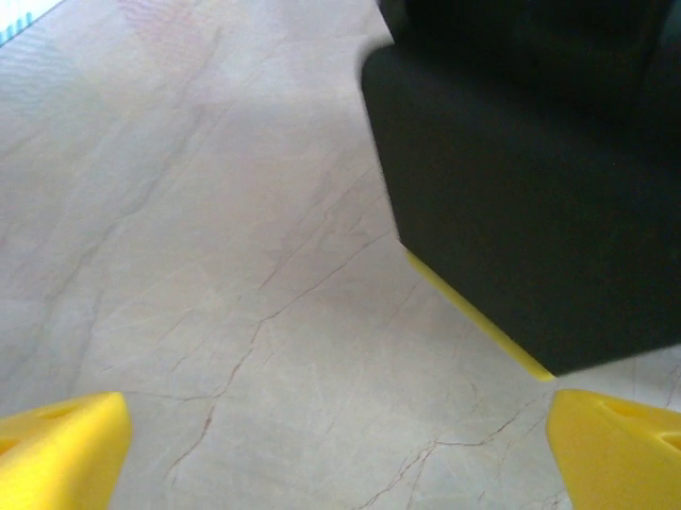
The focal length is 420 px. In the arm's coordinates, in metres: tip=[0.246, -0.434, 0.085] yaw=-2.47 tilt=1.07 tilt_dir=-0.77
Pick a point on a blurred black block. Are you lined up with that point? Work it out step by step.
Blurred black block: pixel (532, 181)
Going straight down, the gripper lands at: (379, 458)
Gap right in the picture ≈ 0.036 m
Gap up in the picture ≈ 0.011 m
Picture right, in the arm's axes = (cos(yaw), sin(yaw)) = (cos(-2.47), sin(-2.47)) = (-0.783, -0.622)
Picture up, in the arm's axes = (-sin(yaw), cos(yaw)) = (0.622, -0.783)
Move = gap right × picture right + gap up × picture up = 0.036 × (-0.783, -0.622) + 0.011 × (0.622, -0.783) = (-0.021, -0.031) m
Goal = tip + move = (0.246, -0.434) + (-0.021, -0.031) = (0.225, -0.465) m
Distance to move = √((-0.021)² + (-0.031)²) = 0.037 m
Lined up (within 0.02 m)? 0.037 ≥ 0.02, so no
